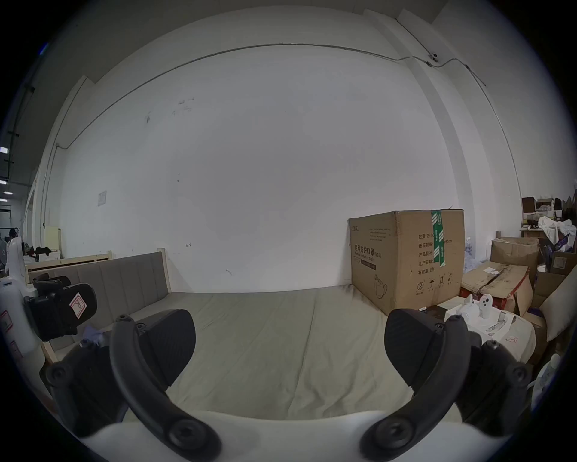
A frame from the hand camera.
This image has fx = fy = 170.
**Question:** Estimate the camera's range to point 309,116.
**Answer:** Looks like 1.21 metres.

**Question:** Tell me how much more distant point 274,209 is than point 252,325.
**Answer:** 0.51 metres.

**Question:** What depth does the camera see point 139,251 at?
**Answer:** About 1.20 metres from the camera.

